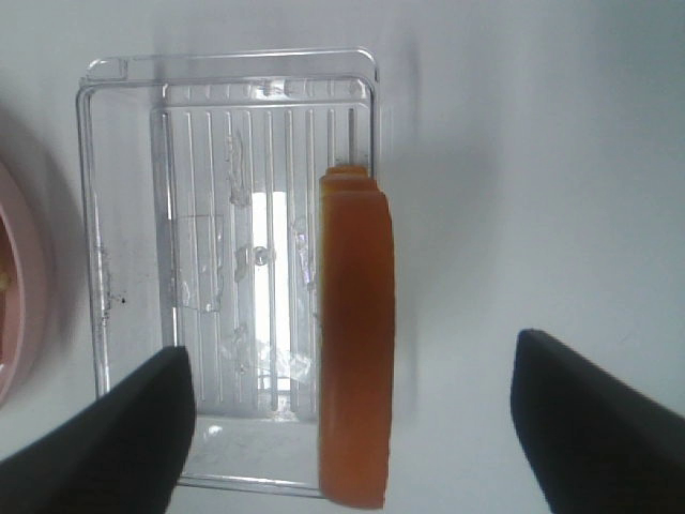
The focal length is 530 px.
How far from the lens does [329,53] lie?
0.266 meters

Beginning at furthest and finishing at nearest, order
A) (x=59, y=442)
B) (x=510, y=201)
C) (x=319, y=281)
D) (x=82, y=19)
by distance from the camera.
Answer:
(x=82, y=19) → (x=510, y=201) → (x=319, y=281) → (x=59, y=442)

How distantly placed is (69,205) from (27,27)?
0.097 meters

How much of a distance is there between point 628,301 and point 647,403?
0.191 meters

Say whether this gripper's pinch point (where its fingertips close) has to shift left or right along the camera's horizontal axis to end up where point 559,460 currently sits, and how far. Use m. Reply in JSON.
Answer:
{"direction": "right", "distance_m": 0.042}

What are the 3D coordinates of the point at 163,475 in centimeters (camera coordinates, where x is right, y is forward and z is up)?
(-3.7, 11.2, -5.0)

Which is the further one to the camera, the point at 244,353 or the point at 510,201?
the point at 244,353

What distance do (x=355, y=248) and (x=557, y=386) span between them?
0.063m

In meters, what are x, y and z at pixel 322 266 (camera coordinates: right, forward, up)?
(-0.006, 0.150, -0.008)

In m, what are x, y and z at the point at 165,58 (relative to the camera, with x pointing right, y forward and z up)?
(-0.092, 0.278, 0.092)

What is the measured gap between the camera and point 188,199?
11.33 inches

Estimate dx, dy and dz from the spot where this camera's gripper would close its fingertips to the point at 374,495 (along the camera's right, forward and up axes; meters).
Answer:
(0.009, 0.032, -0.042)

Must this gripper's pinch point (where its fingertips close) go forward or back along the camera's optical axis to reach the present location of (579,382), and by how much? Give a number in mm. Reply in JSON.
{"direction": "back", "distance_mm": 24}

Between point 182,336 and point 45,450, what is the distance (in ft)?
0.751

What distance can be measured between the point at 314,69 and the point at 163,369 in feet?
0.637

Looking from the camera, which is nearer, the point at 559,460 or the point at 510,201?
the point at 559,460

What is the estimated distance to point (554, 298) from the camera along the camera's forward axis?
262 mm

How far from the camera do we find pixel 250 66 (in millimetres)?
274

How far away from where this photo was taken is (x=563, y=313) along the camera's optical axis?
0.262 meters

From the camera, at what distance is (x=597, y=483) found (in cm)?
9.3

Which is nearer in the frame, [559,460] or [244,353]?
[559,460]

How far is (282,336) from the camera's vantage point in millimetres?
289

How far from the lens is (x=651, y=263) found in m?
0.252

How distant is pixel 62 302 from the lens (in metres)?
0.309

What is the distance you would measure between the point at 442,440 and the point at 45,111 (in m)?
0.277

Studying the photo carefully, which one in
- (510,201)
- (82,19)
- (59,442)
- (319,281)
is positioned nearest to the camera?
(59,442)

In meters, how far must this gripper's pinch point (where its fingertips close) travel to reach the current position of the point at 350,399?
0.024
